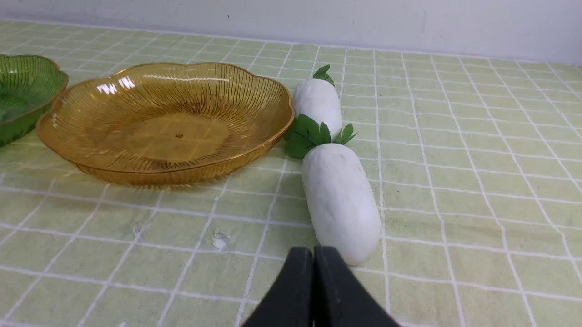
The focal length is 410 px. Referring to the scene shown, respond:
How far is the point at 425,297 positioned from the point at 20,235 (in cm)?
31.4

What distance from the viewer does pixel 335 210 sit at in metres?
0.30

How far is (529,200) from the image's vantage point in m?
0.39

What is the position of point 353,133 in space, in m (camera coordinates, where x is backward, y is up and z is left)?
(-0.476, 0.043, -0.061)

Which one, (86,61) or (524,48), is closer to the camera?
(86,61)

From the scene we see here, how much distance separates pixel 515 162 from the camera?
17.45 inches

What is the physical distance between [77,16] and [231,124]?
538 millimetres

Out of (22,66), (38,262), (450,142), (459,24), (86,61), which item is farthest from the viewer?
(459,24)

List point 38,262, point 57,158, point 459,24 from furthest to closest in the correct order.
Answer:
point 459,24 > point 57,158 > point 38,262

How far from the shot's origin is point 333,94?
0.46 metres

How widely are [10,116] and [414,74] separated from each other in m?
0.55

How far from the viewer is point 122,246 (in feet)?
1.05

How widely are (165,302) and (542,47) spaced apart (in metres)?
0.73

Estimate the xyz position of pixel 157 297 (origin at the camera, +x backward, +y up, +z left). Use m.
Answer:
(-0.282, -0.086, 0.097)

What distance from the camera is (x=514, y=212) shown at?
14.61 inches

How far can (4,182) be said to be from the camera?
0.38m

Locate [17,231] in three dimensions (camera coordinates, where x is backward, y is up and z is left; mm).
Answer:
(-332, -49, 226)

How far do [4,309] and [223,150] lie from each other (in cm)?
22.9

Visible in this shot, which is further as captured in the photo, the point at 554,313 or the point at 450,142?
the point at 450,142

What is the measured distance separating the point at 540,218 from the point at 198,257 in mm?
294

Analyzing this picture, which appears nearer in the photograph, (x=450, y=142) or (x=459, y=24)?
(x=450, y=142)

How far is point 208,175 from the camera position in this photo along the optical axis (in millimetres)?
366

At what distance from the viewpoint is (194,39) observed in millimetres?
747
